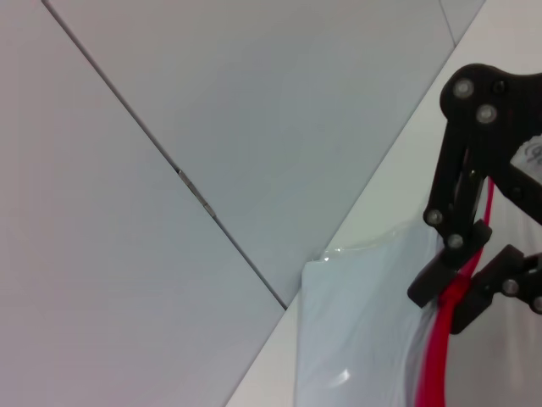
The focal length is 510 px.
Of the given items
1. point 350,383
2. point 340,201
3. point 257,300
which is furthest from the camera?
point 340,201

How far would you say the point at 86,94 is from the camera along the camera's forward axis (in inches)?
13.12

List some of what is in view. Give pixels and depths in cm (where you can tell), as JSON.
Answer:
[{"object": "grey panelled wall", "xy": [211, 127], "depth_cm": 40.3}, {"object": "red document bag", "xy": [356, 340], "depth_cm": 40.6}, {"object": "zipper", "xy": [435, 356]}]

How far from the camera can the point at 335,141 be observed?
1.681 feet

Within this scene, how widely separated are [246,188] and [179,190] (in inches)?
2.69

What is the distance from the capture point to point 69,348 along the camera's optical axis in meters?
0.337

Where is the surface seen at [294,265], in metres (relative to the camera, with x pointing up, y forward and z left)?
(-0.056, 0.482, -0.027)

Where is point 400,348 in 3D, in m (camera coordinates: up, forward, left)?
(-0.105, 0.380, -0.099)

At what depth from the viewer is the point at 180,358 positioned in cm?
39.7

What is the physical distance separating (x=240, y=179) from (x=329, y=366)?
165mm

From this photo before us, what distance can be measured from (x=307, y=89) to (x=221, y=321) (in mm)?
223

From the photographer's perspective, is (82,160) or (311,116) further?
(311,116)

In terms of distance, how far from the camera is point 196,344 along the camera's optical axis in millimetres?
407

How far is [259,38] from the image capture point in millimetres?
432

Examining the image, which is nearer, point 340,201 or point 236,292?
point 236,292

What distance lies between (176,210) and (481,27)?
0.514 metres

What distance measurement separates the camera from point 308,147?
0.484 meters

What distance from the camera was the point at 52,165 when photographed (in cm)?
32.2
